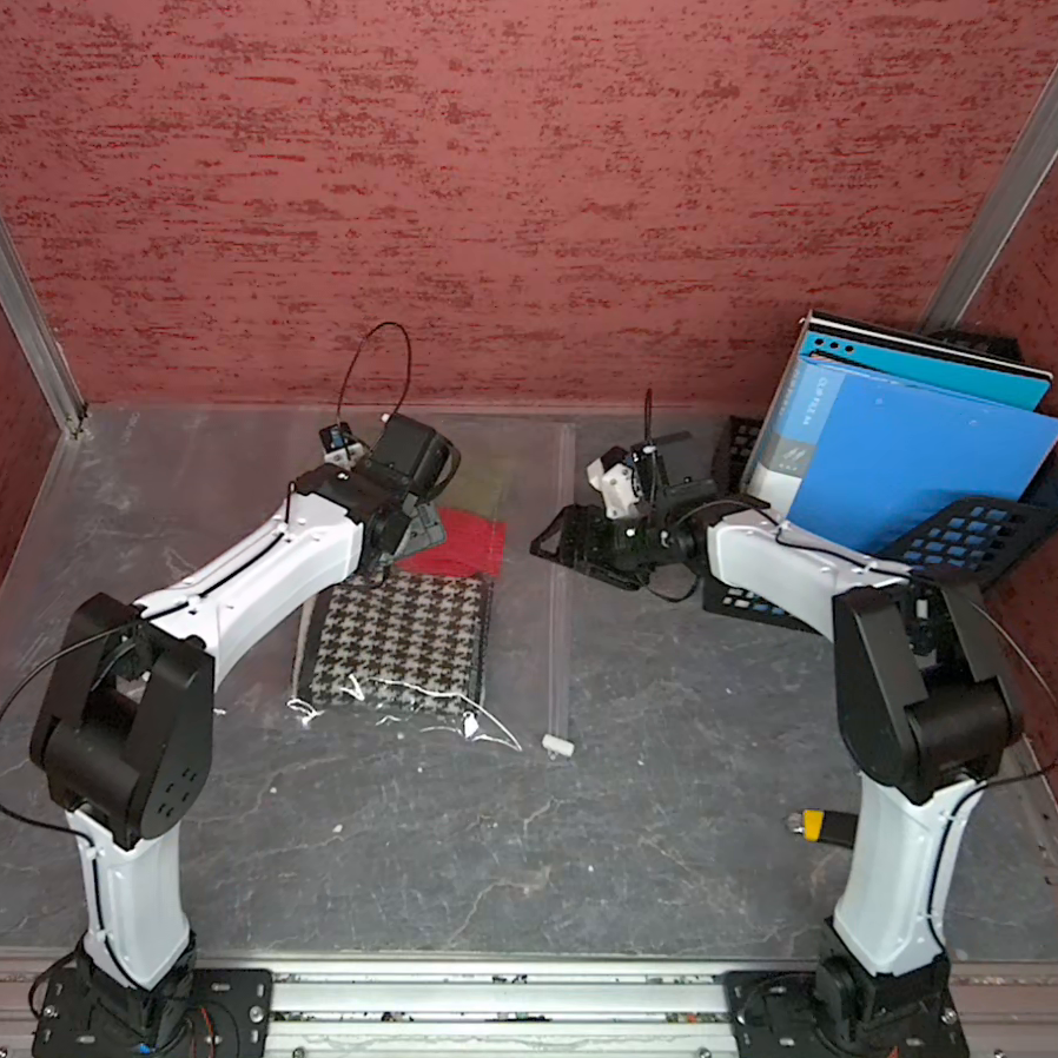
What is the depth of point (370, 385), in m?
1.236
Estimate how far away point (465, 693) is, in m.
0.910
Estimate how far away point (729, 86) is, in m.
0.897
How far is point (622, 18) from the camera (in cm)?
84.1
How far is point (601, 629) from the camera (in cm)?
101.0
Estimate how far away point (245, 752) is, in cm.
92.2
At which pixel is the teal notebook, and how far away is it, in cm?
(853, 344), 87.6 cm
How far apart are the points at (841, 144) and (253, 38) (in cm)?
64.5
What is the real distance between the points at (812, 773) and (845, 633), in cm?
43.2
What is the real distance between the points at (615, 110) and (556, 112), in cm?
6.3
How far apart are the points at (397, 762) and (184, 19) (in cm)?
78.9
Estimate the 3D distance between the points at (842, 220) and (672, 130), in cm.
25.7
